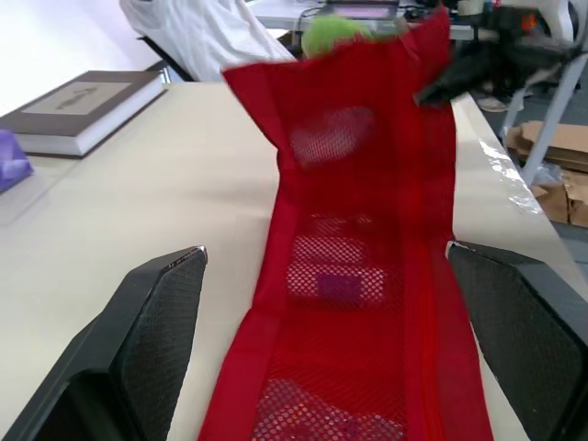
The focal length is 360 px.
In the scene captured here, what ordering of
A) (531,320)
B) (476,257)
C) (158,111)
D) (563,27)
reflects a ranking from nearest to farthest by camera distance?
(531,320), (476,257), (563,27), (158,111)

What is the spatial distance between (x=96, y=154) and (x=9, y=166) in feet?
0.332

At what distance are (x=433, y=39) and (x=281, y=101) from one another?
11.2 centimetres

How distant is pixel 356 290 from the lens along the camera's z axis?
0.289 m

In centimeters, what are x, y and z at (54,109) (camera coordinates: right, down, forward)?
(-37.2, -17.6, 54.5)

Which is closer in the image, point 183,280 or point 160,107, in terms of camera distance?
point 183,280

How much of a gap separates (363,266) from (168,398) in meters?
0.247

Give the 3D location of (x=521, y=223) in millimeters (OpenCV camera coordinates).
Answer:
(232, 0, 366)

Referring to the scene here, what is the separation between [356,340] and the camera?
0.260 m

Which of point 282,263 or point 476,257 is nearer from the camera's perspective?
point 476,257

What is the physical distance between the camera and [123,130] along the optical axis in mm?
563

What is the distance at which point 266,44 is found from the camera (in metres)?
1.040

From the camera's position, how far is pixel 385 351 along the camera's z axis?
25.1cm

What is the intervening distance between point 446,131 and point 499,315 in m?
0.234

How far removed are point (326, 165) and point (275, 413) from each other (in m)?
0.204

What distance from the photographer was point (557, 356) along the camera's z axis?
6.1 cm

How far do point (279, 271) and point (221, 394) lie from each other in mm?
108

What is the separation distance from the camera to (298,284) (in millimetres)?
296

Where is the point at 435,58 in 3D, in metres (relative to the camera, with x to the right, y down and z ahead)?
(0.093, -0.111, 0.238)

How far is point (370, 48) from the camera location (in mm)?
237

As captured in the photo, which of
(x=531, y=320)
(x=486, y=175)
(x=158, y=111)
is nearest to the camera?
(x=531, y=320)

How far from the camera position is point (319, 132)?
297 millimetres
